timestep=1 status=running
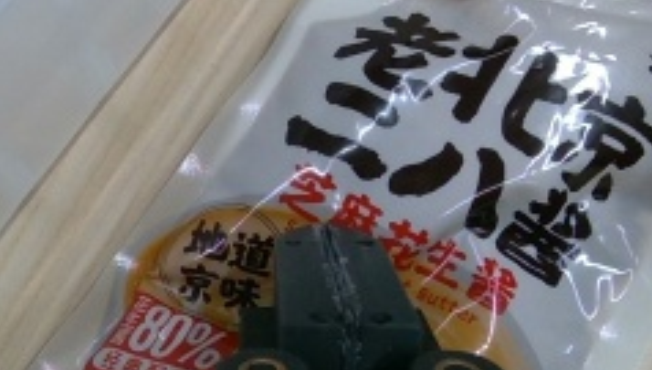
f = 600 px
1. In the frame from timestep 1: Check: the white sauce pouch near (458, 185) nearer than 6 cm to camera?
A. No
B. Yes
A
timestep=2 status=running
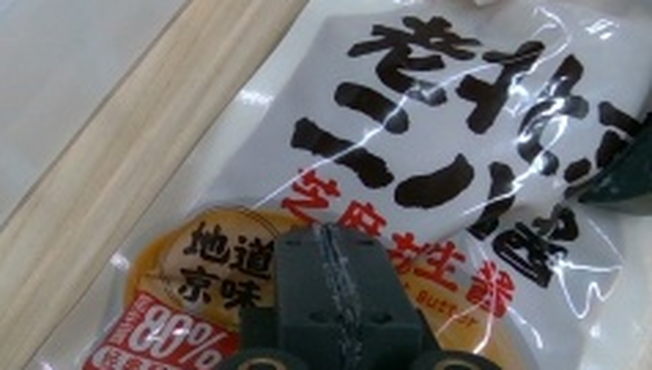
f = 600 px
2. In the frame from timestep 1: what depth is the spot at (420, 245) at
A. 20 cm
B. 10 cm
B
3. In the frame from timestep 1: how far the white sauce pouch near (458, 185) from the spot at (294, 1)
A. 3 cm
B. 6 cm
B
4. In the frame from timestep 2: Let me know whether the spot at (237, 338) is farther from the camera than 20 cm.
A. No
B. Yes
A
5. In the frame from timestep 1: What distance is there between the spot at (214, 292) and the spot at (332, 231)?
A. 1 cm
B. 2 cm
B
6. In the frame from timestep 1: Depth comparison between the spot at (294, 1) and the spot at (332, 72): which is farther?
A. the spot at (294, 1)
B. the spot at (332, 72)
A
